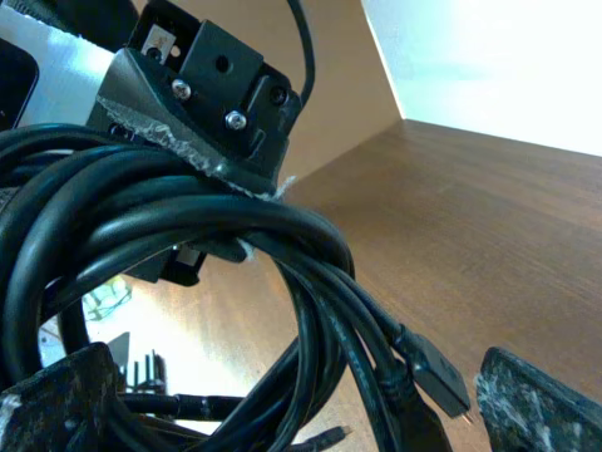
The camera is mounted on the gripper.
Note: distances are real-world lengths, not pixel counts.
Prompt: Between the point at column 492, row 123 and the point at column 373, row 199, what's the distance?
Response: 27.4 cm.

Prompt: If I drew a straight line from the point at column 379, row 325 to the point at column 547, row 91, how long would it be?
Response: 68.7 cm.

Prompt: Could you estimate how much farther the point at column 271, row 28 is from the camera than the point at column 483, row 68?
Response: 16.4 cm.

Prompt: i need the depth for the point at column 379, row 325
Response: 11.4 cm.

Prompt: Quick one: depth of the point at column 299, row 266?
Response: 10.4 cm.

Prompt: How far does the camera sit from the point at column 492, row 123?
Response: 79.6 cm.

